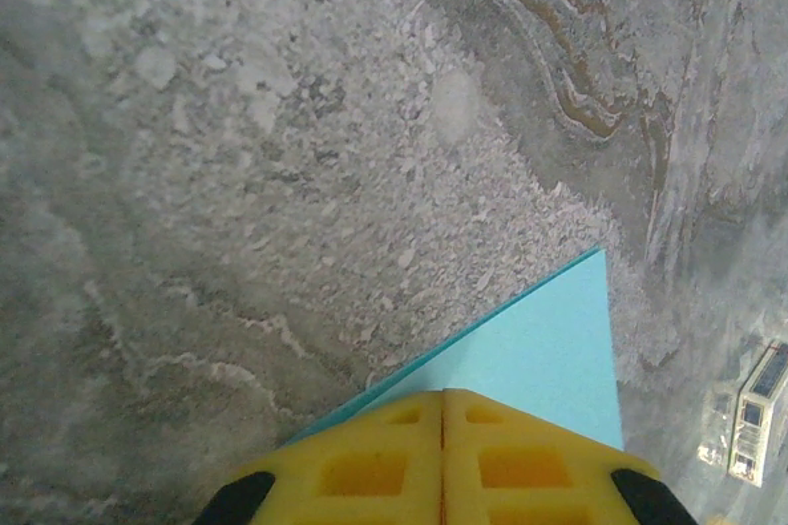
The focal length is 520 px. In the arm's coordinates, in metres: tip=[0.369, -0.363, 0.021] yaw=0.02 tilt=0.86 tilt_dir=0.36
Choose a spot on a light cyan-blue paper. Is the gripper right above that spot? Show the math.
Light cyan-blue paper: at (538, 355)
Spot straight below the gripper: (423, 411)
Error right in the image ≈ 0.037 m
Error up in the image ≈ -0.001 m
Image right, in the arm's axes = (cos(yaw), sin(yaw)) = (cos(0.02), sin(0.02)) = (1.000, 0.020)
Image up, in the arm's axes = (-sin(yaw), cos(yaw)) = (-0.020, 1.000)
Move = error right × image right + error up × image up = 0.037 × (1.000, 0.020) + (-0.001) × (-0.020, 1.000) = (0.037, 0.000) m
New position = tip + move = (0.369, -0.363) + (0.037, 0.000) = (0.406, -0.363) m
Length of the move = √(0.037² + 0.000²) = 0.037 m
Lined up (within 0.02 m)? 0.037 ≥ 0.02, so no
